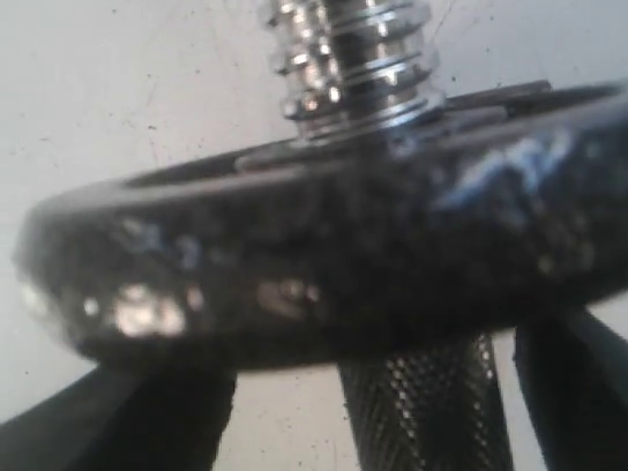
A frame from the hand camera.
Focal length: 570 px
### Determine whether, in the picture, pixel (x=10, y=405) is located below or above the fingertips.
Below.

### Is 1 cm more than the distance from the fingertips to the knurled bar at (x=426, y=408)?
No.

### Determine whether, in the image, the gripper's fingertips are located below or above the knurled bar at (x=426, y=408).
Above.

